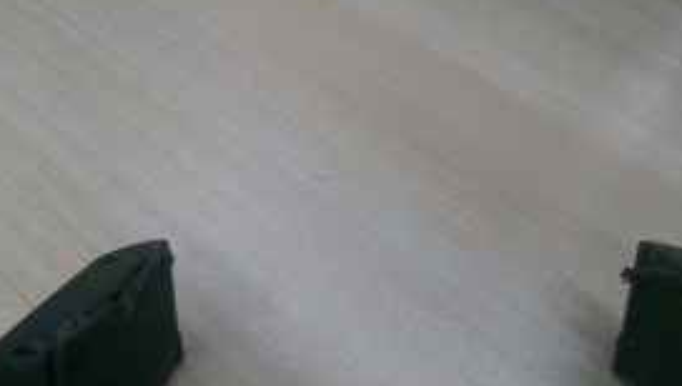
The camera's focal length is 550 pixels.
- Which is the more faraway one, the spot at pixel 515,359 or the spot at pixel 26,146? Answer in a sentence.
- Of the spot at pixel 515,359 and the spot at pixel 26,146, the more distant from the viewpoint is the spot at pixel 26,146.
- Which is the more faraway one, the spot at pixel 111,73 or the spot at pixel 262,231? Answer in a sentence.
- Of the spot at pixel 111,73 and the spot at pixel 262,231, the more distant from the viewpoint is the spot at pixel 111,73.
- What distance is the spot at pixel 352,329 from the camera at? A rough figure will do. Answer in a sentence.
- In camera coordinates, the spot at pixel 352,329 has a depth of 10 cm.
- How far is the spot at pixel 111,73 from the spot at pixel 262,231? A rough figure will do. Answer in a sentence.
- The straight-line distance between the spot at pixel 111,73 and the spot at pixel 262,231 is 6 cm.
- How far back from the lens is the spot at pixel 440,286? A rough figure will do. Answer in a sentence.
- The distance from the camera to the spot at pixel 440,286 is 11 cm.
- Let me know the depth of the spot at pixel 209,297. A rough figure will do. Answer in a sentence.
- Relative to the camera, the spot at pixel 209,297 sits at a depth of 11 cm.
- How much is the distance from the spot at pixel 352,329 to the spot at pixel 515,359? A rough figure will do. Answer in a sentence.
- The straight-line distance between the spot at pixel 352,329 and the spot at pixel 515,359 is 3 cm.
